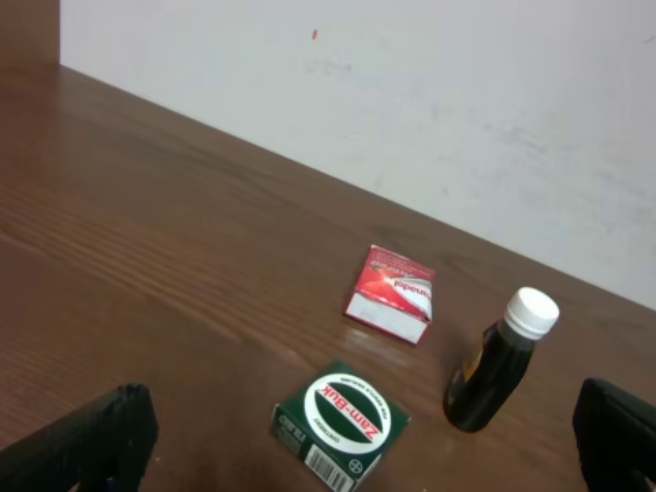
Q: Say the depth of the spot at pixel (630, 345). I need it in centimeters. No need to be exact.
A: 49 centimeters
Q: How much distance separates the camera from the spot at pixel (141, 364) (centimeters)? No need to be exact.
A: 29 centimeters
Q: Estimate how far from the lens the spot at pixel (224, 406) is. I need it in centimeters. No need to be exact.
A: 28 centimeters
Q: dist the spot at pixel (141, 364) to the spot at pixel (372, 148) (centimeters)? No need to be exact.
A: 40 centimeters
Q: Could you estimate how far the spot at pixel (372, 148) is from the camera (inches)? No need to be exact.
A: 23 inches
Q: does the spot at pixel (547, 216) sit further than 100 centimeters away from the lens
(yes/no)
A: No
